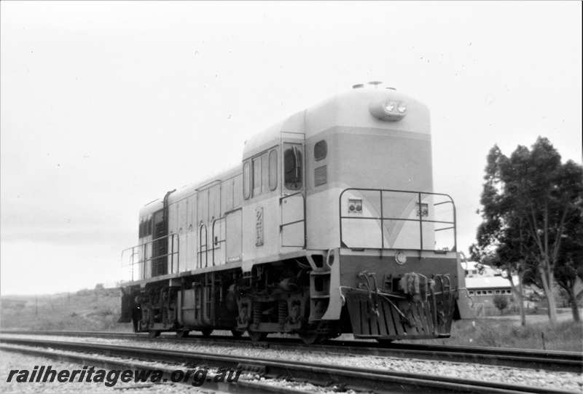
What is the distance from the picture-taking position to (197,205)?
16766 mm

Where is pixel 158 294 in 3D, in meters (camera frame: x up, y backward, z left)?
(-2.68, -18.03, 3.66)

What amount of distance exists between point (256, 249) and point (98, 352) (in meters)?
3.86

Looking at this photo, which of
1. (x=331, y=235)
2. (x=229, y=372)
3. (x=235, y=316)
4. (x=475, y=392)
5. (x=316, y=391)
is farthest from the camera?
(x=235, y=316)

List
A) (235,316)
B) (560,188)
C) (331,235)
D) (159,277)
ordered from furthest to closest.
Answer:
1. (560,188)
2. (159,277)
3. (235,316)
4. (331,235)

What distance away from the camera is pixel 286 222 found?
11789 millimetres

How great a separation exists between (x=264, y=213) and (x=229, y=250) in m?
2.03

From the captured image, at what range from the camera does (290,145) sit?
12039 mm

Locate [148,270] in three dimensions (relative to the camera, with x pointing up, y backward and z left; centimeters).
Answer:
(-222, -1983, 433)

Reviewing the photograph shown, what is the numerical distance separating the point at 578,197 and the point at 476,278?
5523 centimetres

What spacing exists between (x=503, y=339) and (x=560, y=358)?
6812 millimetres

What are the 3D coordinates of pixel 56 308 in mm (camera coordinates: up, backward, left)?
(-9045, -53219, 19065)

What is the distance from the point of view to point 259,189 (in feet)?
41.2

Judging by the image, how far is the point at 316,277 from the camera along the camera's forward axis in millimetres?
10898

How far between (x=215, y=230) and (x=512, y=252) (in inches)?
593

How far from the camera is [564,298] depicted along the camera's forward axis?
157ft

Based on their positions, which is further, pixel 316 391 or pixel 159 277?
pixel 159 277

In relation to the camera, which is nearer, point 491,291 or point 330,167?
point 330,167

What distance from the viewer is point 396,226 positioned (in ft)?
38.0

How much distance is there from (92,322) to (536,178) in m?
23.2

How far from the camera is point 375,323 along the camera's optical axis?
10.5 meters

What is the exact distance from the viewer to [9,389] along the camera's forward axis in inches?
337

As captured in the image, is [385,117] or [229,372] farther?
[385,117]
